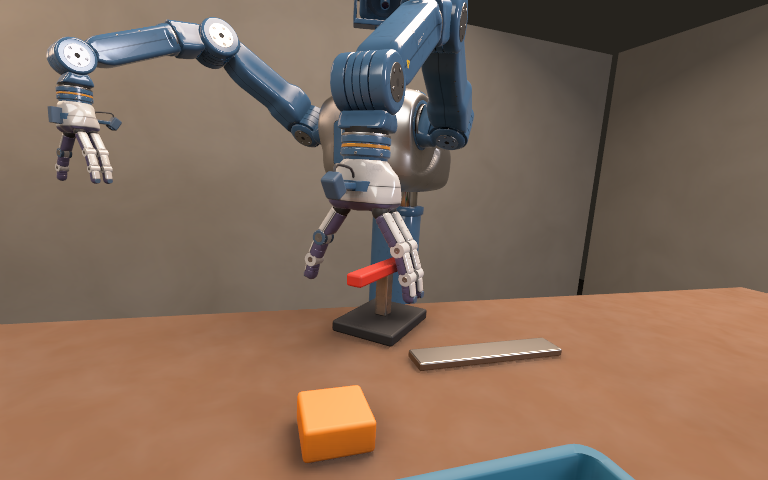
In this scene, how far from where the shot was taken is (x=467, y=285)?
268.2cm

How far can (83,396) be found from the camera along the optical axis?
274mm

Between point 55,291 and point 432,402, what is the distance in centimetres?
237.7

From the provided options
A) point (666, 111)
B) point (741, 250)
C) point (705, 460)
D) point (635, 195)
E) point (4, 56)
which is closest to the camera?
point (705, 460)

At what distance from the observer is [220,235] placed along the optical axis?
2.119 m

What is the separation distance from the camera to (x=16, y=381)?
0.942 feet

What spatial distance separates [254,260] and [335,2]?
153.0 cm

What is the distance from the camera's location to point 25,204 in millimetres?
1823

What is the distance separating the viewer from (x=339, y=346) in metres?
0.379

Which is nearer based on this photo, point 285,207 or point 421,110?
point 421,110

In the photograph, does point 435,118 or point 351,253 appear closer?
point 435,118

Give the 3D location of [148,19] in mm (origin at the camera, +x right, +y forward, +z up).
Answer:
(-1160, 1846, 1086)

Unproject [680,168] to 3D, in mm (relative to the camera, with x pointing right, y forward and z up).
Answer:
(1800, 2275, 434)

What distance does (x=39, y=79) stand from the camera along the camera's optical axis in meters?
1.758

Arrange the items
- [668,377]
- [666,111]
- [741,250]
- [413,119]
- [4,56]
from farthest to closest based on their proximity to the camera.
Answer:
1. [666,111]
2. [741,250]
3. [4,56]
4. [413,119]
5. [668,377]

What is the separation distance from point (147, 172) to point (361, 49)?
1934 millimetres

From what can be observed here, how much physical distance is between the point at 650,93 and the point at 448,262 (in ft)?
5.632

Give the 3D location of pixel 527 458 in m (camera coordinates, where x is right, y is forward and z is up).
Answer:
(0.059, 0.155, -0.090)

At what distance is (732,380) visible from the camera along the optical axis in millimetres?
358

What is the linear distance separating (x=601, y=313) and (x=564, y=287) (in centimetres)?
269.0

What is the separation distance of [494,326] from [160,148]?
6.786 ft

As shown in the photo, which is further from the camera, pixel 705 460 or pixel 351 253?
pixel 351 253

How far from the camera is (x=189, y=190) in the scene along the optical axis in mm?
2032
